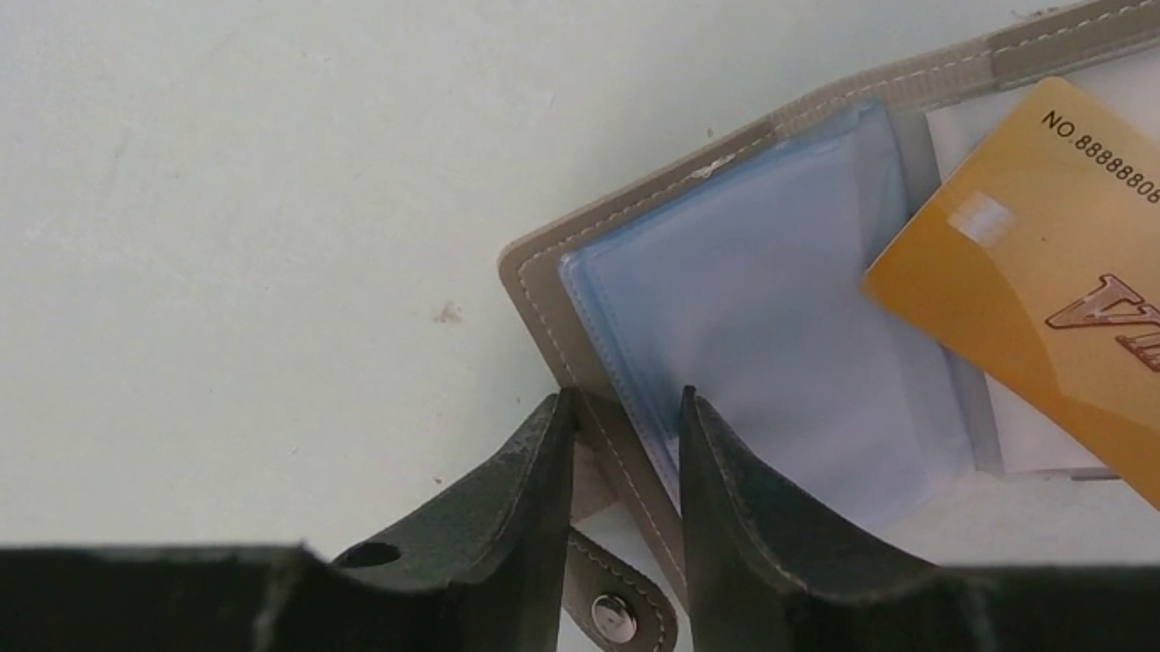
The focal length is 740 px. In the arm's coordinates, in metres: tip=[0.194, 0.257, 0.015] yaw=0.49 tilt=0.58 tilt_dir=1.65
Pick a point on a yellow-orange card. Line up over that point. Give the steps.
Yellow-orange card: at (1075, 256)
Where the gripper would land: (624, 407)
Error right in the image: about 0.075 m
Error up in the image: about 0.035 m
Image right, in the arm's axes = (cos(yaw), sin(yaw)) = (cos(0.49), sin(0.49)) = (0.882, 0.471)
Image up, in the arm's axes = (-sin(yaw), cos(yaw)) = (-0.471, 0.882)
Move = error right * image right + error up * image up = 0.075 * (0.882, 0.471) + 0.035 * (-0.471, 0.882) = (0.050, 0.066) m
Goal = tip + move = (0.194, 0.257) + (0.050, 0.066) = (0.244, 0.323) m
Distance to move = sqrt(0.050^2 + 0.066^2) = 0.083 m
Already lined up (within 0.02 m)? 0.083 >= 0.02, so no
